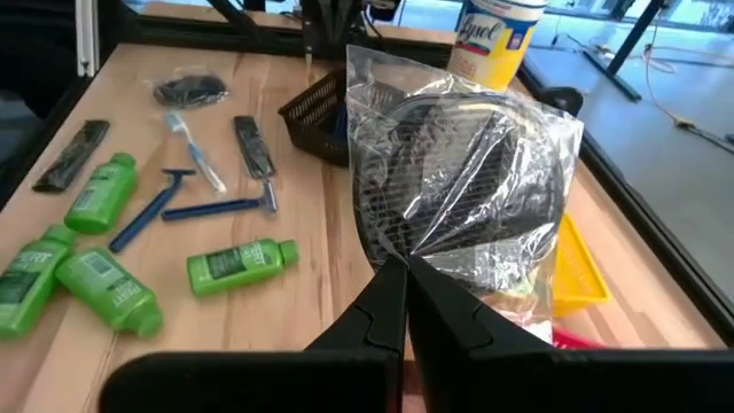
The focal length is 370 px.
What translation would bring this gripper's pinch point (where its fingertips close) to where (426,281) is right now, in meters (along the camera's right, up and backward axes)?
(0.001, 0.001, 0.023)

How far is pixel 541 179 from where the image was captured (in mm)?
137

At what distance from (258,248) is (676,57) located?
14.543 ft

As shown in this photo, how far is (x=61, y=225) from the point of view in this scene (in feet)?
1.091

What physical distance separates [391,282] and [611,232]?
0.490 meters

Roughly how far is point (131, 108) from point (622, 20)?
447.9cm

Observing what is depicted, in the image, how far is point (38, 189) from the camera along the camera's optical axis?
1.241 ft

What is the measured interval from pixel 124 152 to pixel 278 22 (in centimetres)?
42.7

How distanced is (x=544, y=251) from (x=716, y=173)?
285.8cm

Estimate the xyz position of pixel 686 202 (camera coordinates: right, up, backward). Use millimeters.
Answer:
(1658, 24, -1962)

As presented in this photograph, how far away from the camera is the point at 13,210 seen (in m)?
0.358

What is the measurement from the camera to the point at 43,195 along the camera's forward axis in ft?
1.229

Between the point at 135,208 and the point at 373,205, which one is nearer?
the point at 373,205

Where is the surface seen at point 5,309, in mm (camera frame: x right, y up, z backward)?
(-274, -76, -275)

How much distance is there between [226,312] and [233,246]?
0.235ft

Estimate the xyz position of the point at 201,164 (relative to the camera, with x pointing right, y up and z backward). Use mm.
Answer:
(-201, 49, -431)

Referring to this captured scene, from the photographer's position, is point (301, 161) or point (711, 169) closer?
point (301, 161)

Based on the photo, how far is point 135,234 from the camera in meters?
0.362

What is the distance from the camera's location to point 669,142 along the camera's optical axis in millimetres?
2355

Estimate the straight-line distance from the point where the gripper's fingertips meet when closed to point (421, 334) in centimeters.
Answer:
2.8

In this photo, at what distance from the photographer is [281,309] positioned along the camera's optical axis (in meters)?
0.334

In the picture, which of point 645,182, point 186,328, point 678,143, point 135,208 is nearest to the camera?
point 186,328

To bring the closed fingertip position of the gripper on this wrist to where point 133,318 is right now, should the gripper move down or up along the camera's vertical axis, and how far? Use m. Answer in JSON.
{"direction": "down", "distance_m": 0.068}

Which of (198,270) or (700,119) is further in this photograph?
(700,119)

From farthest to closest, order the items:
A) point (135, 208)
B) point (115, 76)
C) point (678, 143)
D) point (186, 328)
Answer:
point (678, 143), point (115, 76), point (135, 208), point (186, 328)

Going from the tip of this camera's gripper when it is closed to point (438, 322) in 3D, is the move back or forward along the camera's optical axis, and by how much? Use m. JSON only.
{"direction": "back", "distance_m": 0.039}

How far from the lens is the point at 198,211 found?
1.267 feet
